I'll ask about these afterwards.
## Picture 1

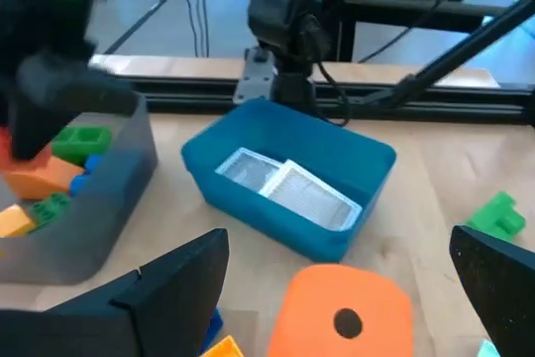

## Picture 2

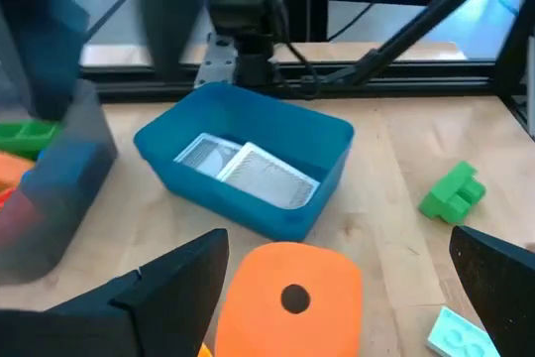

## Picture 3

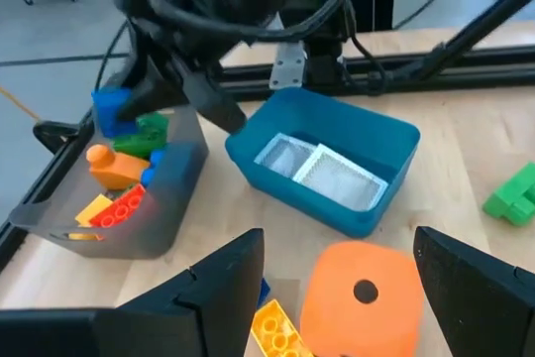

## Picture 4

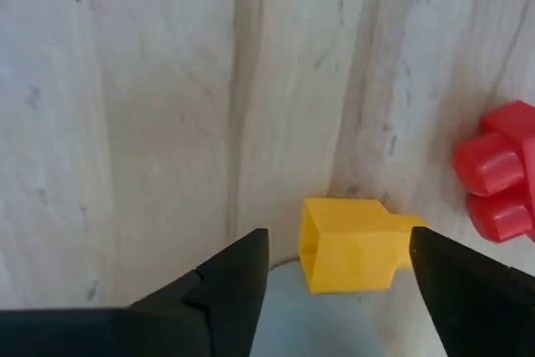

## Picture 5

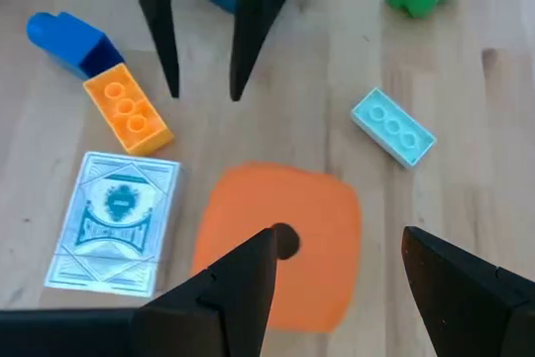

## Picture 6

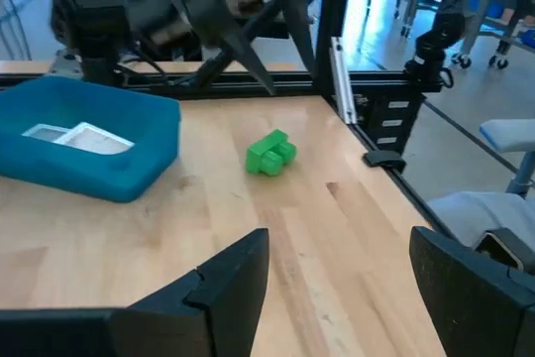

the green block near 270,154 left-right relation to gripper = left
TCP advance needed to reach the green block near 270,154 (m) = 0.28
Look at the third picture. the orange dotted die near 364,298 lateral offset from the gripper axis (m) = 0.03 to the right
